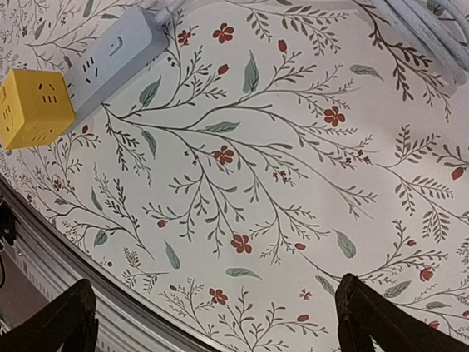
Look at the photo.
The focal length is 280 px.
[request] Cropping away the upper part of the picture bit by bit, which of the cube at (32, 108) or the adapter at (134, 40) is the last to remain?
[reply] the cube
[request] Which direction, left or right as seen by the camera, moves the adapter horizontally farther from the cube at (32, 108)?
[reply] right
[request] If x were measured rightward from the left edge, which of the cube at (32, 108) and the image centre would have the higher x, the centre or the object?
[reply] the centre
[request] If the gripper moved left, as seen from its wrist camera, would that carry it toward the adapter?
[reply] yes
